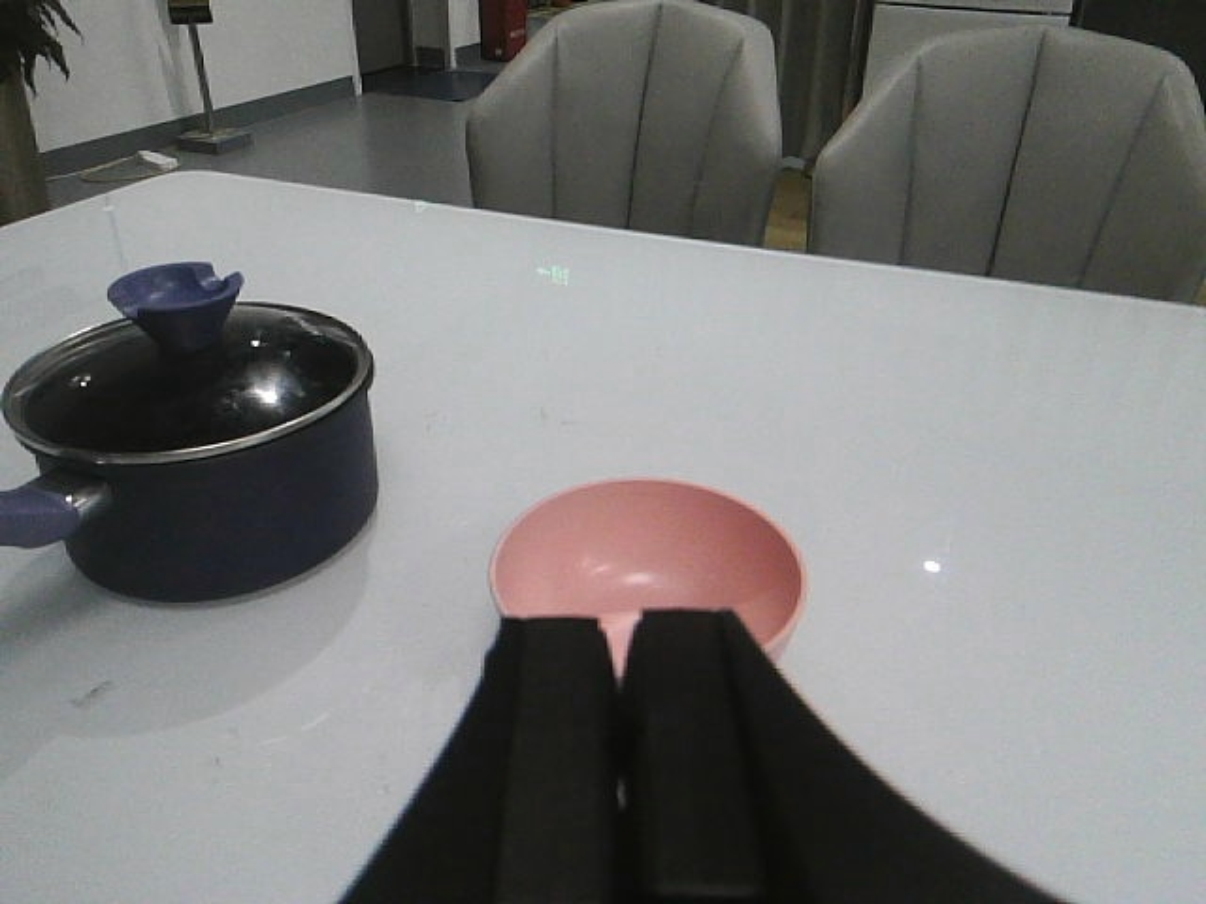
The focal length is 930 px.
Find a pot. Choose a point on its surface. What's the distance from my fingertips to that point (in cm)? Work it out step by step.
Where the fingertips would meet: at (620, 685), depth ≈ 11.7 cm
Pot: at (195, 428), depth ≈ 42.8 cm
Ahead = object depth - fingertip depth = 42.8 - 11.7 = 31.1 cm
Right of the fingertips ≈ -18.7 cm
Down from the fingertips ≈ -3.3 cm
Distance = sqrt(ahead^2 + right^2 + down^2) = sqrt(31.1^2 + (-18.7)^2 + (-3.3)^2) = 36.4 cm
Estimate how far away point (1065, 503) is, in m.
0.547
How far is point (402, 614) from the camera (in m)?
0.453
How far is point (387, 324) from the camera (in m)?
0.752
